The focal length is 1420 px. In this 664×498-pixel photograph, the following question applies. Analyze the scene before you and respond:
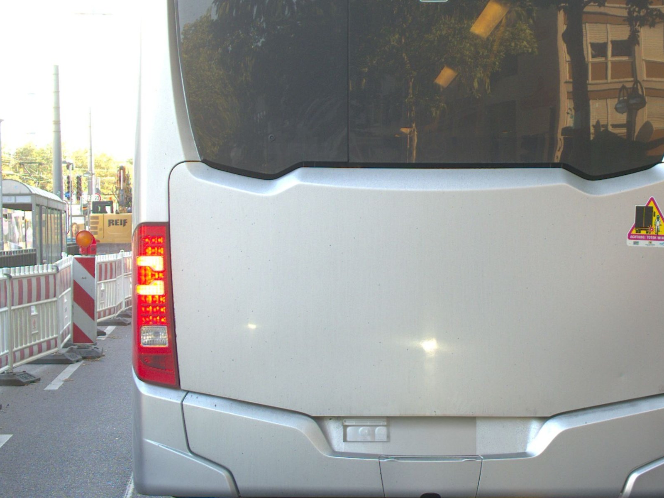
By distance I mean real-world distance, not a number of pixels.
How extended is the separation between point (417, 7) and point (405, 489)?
1949mm

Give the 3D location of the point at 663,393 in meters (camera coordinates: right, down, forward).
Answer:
(1.35, 0.59, 5.81)

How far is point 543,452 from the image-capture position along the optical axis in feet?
18.9

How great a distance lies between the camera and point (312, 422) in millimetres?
5811

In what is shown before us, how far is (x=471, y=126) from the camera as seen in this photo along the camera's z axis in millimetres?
5746

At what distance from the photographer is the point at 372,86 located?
5757 millimetres

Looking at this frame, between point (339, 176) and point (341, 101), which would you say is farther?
point (339, 176)

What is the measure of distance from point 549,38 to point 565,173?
1.79 ft

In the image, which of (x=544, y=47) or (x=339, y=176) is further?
(x=339, y=176)

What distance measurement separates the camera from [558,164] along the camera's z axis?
5.78 meters

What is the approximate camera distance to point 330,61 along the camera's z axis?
5777 millimetres

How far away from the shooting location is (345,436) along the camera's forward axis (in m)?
5.83

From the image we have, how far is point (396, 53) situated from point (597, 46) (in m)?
0.81

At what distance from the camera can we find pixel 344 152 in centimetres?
581

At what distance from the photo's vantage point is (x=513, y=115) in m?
5.78

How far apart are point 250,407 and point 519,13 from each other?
1.93 m

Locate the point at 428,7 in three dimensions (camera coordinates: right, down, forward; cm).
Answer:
(40, -98, 581)

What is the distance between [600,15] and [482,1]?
0.49 meters

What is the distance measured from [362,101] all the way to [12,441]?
530 cm

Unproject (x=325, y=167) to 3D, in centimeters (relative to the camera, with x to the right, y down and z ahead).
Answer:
(-3, -33, 578)

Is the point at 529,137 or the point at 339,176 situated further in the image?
the point at 339,176
